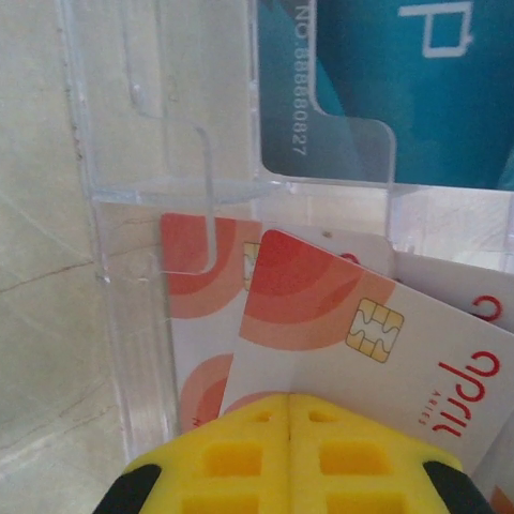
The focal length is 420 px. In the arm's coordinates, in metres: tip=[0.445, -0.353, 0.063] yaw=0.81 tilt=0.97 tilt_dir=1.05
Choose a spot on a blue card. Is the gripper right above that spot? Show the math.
Blue card: pixel (433, 86)
Where the gripper would land: (224, 389)
Offset right in the picture ≈ 0.015 m
Offset up in the picture ≈ 0.068 m
Picture right, in the arm's axes = (cos(yaw), sin(yaw)) = (cos(0.81), sin(0.81)) = (0.689, 0.724)
Picture up, in the arm's axes = (-sin(yaw), cos(yaw)) = (-0.724, 0.689)
Move = offset right * picture right + offset up * picture up = 0.015 * (0.689, 0.724) + 0.068 * (-0.724, 0.689) = (-0.039, 0.058) m
New position = tip + move = (0.445, -0.353) + (-0.039, 0.058) = (0.406, -0.295) m
Distance to move = sqrt((-0.039)^2 + 0.058^2) = 0.070 m
Lined up (within 0.02 m)? 0.070 >= 0.02, so no
